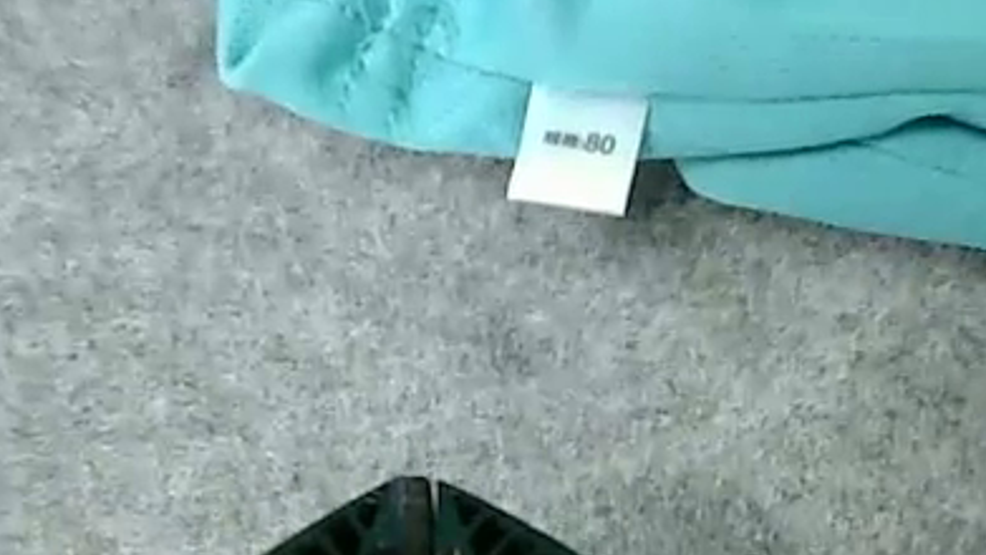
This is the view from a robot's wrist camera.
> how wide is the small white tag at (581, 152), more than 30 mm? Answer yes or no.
No
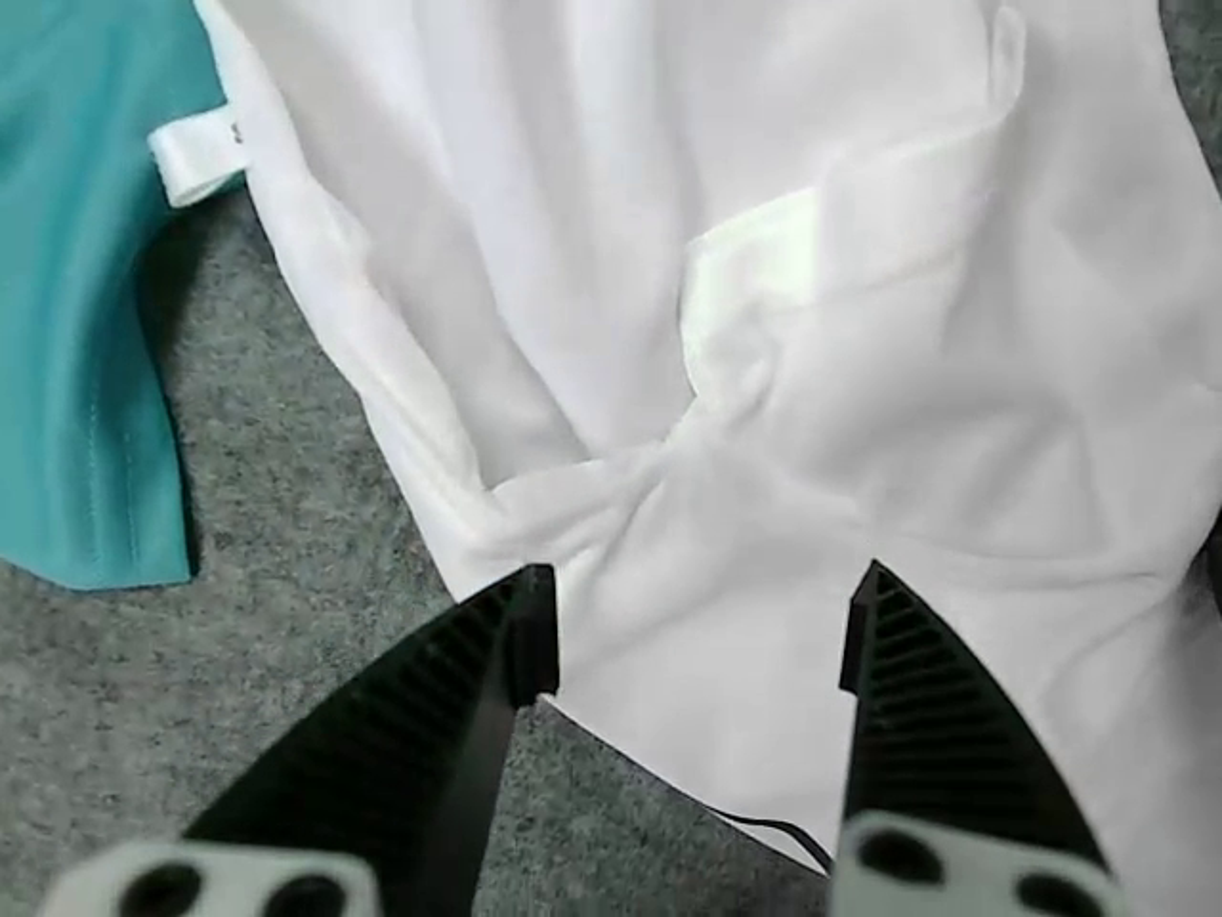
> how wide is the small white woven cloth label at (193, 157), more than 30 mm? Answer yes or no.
No
